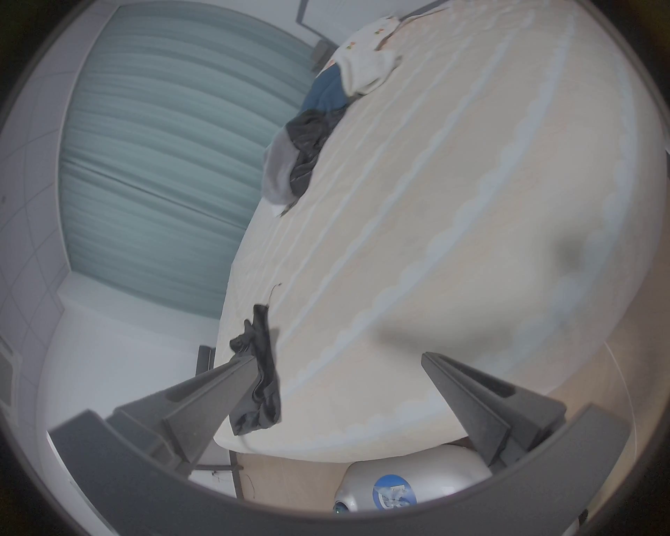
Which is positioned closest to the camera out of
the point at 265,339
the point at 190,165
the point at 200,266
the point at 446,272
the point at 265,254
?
the point at 446,272

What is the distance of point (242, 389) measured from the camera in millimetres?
73

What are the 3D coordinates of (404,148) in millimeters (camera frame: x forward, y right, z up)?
(168, 77, 130)

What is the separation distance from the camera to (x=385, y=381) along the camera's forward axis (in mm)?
113

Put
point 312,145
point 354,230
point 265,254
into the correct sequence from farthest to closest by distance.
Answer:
point 265,254
point 312,145
point 354,230

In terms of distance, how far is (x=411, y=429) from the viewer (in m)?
0.088

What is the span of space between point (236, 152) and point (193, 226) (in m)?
0.846

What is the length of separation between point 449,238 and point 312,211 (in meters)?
0.253

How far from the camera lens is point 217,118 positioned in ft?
3.285

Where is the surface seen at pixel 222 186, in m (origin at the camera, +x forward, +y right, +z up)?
(1.365, -0.996, 0.728)

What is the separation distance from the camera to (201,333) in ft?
6.938

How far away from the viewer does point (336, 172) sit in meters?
0.290

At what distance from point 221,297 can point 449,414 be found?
103.76 inches

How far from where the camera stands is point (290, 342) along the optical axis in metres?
0.243

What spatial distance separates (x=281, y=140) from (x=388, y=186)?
0.357m

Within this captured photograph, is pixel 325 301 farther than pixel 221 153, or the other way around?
pixel 221 153

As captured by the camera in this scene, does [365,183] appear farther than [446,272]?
Yes

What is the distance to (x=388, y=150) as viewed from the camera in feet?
0.624

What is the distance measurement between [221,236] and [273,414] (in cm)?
188.0

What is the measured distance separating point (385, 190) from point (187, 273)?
7.920 feet

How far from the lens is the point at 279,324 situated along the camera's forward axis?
292 millimetres

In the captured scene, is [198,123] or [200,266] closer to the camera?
[198,123]

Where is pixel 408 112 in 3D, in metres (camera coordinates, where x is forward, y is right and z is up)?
(0.177, 0.095, 0.200)
